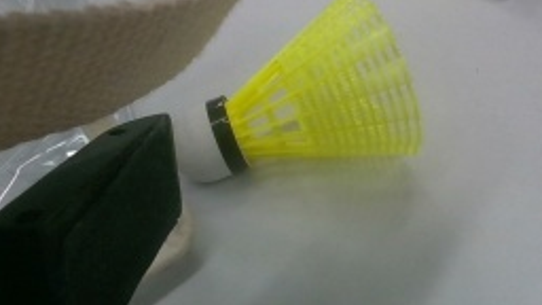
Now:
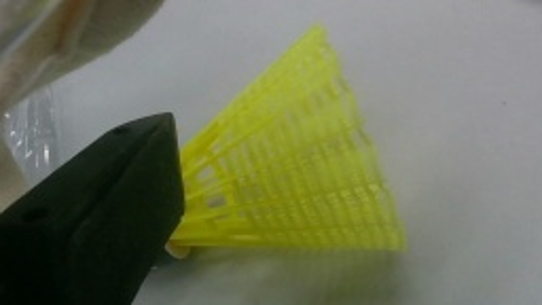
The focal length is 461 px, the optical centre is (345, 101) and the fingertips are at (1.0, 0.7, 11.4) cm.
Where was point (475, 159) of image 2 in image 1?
[460, 107]
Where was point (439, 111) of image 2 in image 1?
[428, 75]
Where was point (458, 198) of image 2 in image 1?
[450, 132]
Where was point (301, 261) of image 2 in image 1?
[336, 175]
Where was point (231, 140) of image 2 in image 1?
[293, 66]
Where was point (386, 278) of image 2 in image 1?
[402, 184]
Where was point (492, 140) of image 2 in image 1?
[471, 95]
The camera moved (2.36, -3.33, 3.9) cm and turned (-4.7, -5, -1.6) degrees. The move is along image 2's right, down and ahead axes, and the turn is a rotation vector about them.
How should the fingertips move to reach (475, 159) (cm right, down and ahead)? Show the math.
In image 1: (460, 107)
Lens distortion: small
With the camera's turn undone = (460, 107) rotated by (4.7, 5, 1.6) degrees = (504, 73)
Disparity in y = 73 - 159 = -86 px
Pixels from centre = 73 - 101 = -28 px
Depth = (focal length * move down - pixels from centre * move ahead) / disparity = (461 * (-3.33) - (-28) * 3.9) / (-86) = (-1535.13 - (-109.2)) / (-86) = -1425.93 / (-86) = 16.6 cm
Right of the camera = (x - centre x) * depth / focal length = (475 - 345) * 16.6 / 461 = 4.7 cm
Down from the camera = (y - centre y) * depth / focal length = (159 - 101) * 16.6 / 461 = 2.1 cm
From the fingertips = (right, down, depth) - fingertips = (4.7, 2.1, 16.6) - (1.0, 0.7, 11.4) = (3.7, 1.4, 5.2) cm
Between the fingers? no
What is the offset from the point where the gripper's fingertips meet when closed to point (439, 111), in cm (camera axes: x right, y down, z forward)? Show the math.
In image 1: (428, 75)
Lens distortion: small
With the camera's turn undone = (428, 75) rotated by (4.7, 5, 1.6) degrees = (472, 39)
Disparity in y = 39 - 111 = -72 px
Pixels from centre = 39 - 101 = -62 px
Depth = (focal length * move down - pixels from centre * move ahead) / disparity = (461 * (-3.33) - (-62) * 3.9) / (-72) = (-1535.13 - (-241.8)) / (-72) = -1293.33 / (-72) = 18.0 cm
Right of the camera = (x - centre x) * depth / focal length = (439 - 345) * 18.0 / 461 = 3.7 cm
Down from the camera = (y - centre y) * depth / focal length = (111 - 101) * 18.0 / 461 = 0.4 cm
From the fingertips = (right, down, depth) - fingertips = (3.7, 0.4, 18.0) - (1.0, 0.7, 11.4) = (2.7, -0.3, 6.6) cm
Between the fingers? no
